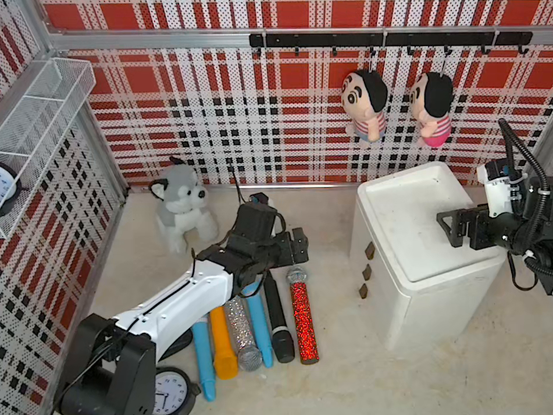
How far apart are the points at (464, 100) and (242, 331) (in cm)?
77.8
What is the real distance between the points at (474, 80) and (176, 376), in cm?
94.9
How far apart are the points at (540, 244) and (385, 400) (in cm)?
45.5
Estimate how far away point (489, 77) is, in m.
1.029
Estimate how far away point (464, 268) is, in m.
0.743
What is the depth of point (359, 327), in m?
0.958
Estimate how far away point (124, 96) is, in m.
1.046
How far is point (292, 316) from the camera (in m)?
0.964
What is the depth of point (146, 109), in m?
1.075
